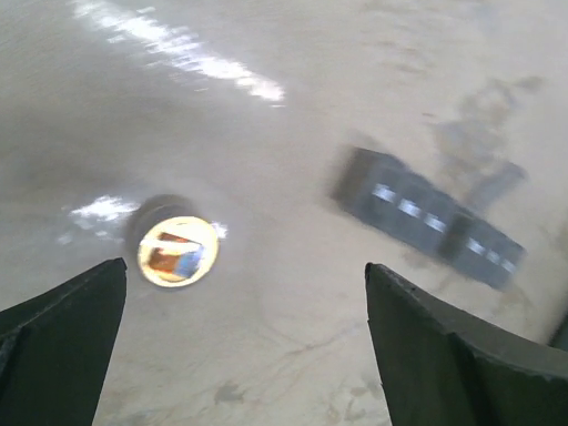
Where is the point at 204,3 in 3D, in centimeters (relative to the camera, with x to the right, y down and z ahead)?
(-3.4, -9.0, 18.0)

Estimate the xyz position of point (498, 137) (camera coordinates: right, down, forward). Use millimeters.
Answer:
(158, -56, 322)

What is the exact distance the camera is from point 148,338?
0.223m

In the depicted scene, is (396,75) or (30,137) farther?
(396,75)

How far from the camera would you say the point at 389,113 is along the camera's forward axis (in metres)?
0.257

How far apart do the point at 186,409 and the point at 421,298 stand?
0.195 metres

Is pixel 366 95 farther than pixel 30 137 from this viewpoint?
Yes

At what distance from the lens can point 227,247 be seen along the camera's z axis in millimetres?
229

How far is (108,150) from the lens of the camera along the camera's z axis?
0.180 metres

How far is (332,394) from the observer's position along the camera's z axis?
0.322 m

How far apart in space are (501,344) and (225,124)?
156 mm

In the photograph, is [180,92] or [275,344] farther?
[275,344]

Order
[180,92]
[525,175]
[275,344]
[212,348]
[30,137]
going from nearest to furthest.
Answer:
[30,137], [180,92], [212,348], [275,344], [525,175]

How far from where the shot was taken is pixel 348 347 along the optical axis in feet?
1.029

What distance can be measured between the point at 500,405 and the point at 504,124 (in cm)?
30.1

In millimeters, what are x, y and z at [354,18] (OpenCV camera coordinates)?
(37, -101, 222)

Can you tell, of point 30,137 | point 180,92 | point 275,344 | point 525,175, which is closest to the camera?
point 30,137

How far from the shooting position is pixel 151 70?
0.584 ft

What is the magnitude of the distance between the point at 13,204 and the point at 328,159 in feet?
0.512

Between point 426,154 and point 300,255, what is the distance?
109 mm

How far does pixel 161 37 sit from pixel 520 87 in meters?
0.265

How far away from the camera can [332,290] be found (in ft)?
0.929

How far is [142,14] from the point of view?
0.553 ft
